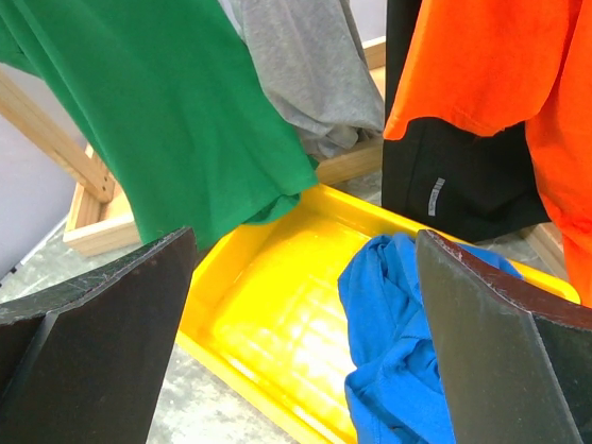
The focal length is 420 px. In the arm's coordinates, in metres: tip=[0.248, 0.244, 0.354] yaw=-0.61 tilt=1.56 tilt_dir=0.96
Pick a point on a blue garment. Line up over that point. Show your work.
Blue garment: at (395, 391)
Spot straight below the gripper: (400, 411)
Offset right in the image ≈ -0.001 m
Offset up in the image ≈ 0.017 m
Image right, in the arm's axes = (cos(yaw), sin(yaw)) = (cos(-0.61), sin(-0.61)) = (0.820, -0.573)
Image up, in the arm's axes = (-sin(yaw), cos(yaw)) = (0.573, 0.820)
Move = offset right × image right + offset up × image up = -0.001 × (0.820, -0.573) + 0.017 × (0.573, 0.820) = (0.009, 0.015) m
Target = tip + move = (0.248, 0.244) + (0.009, 0.015) = (0.257, 0.259) m
Distance to move = √(0.009² + 0.015²) = 0.017 m
Lined up before the move (within 0.02 m)? 0.017 < 0.02, so yes
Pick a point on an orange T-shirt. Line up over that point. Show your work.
Orange T-shirt: at (533, 30)
Spot straight below the gripper: (400, 411)
Offset right in the image ≈ 0.145 m
Offset up in the image ≈ 0.196 m
Image right, in the arm's axes = (cos(yaw), sin(yaw)) = (cos(-0.61), sin(-0.61)) = (0.820, -0.573)
Image up, in the arm's axes = (-sin(yaw), cos(yaw)) = (0.573, 0.820)
Move = offset right × image right + offset up × image up = 0.145 × (0.820, -0.573) + 0.196 × (0.573, 0.820) = (0.231, 0.078) m
Target = tip + move = (0.248, 0.244) + (0.231, 0.078) = (0.479, 0.322) m
Distance to move = √(0.231² + 0.078²) = 0.244 m
Lined up before the move (within 0.02 m)? 0.244 ≥ 0.02, so no
